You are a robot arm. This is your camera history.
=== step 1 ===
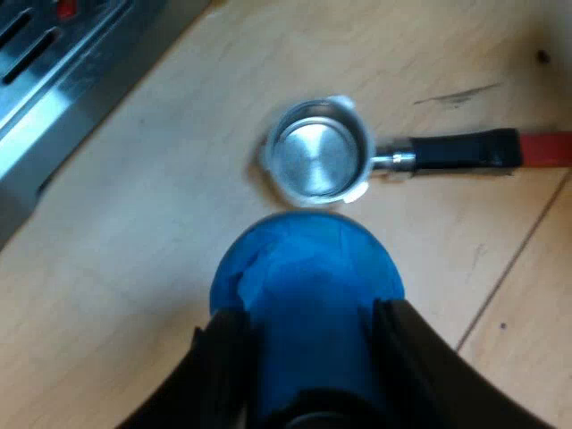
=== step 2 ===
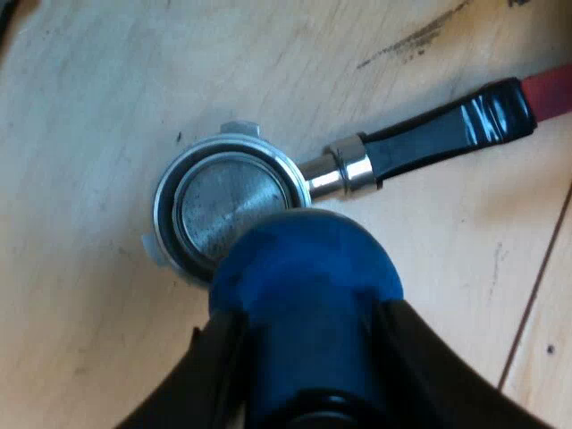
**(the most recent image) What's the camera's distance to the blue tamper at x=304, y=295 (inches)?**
4.3 in

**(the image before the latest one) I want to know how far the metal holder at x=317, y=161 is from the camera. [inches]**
12.7 in

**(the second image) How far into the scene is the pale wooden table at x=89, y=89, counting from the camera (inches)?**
9.1 in

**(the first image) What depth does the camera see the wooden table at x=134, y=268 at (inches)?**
12.1 in

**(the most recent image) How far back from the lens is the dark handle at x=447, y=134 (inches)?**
8.8 in

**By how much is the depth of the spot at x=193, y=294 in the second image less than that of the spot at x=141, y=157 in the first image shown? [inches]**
3.4 in

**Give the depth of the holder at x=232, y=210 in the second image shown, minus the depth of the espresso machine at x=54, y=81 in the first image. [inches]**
-1.8 in

